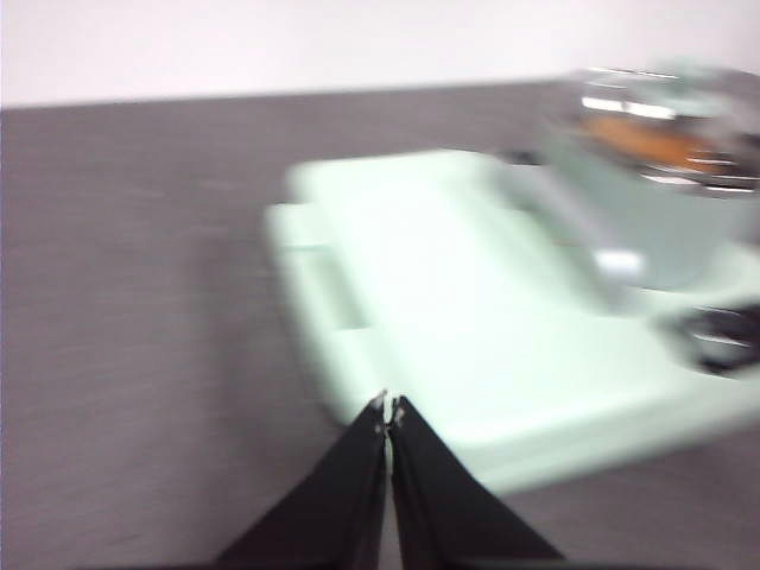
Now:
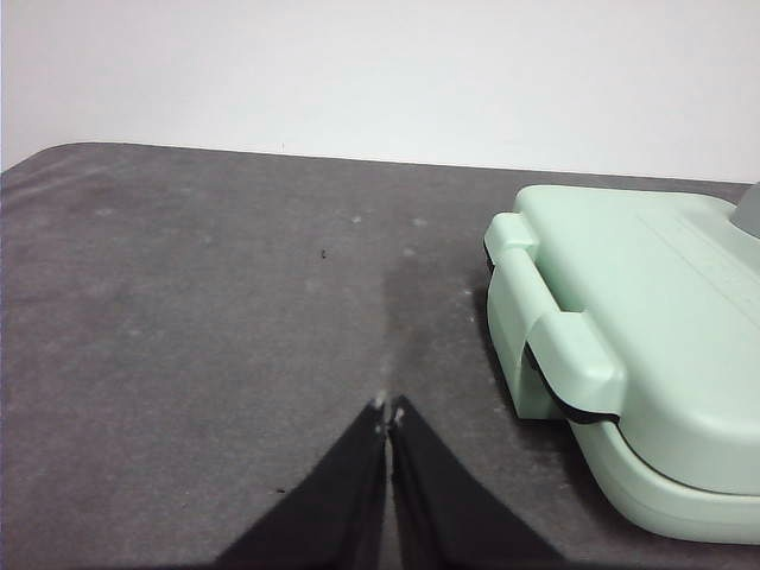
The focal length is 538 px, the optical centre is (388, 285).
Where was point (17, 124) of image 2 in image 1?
out of view
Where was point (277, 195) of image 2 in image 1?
[46, 170]
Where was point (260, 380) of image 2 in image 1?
[65, 426]
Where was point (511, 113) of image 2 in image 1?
[298, 35]
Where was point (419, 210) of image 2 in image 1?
[215, 168]
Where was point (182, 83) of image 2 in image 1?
out of view
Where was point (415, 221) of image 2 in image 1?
[211, 184]
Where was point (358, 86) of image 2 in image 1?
[116, 19]
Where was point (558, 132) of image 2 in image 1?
[350, 51]
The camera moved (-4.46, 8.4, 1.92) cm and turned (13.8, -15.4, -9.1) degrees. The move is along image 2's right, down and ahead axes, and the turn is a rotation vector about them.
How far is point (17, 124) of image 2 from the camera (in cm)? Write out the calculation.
Same point in image 1: out of view, so can't triangulate
Estimated depth: about 65.4 cm
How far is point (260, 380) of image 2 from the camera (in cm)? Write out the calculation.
Same point in image 1: (65, 426)
Lens distortion: small
Corrected for the turn = (65, 426) rotated by (-13.8, 15.4, 9.1) degrees = (194, 507)
Parallax in y = 507 - 380 = 127 px
Pixels from centre = 507 - 285 = 222 px
Depth = (focal length * move down - pixels from centre * move ahead) / parallax = (538 * 8.4 - 222 * 1.92) / 127 = (4519.2 - 426.24) / 127 = 4092.96 / 127 = 32.2 cm
